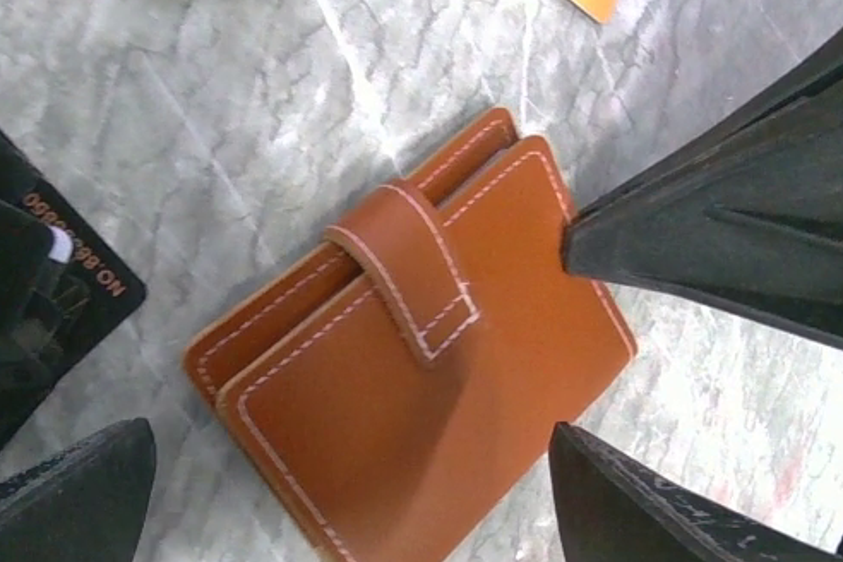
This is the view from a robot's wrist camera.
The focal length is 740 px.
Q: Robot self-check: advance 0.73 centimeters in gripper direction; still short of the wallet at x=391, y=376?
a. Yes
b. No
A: a
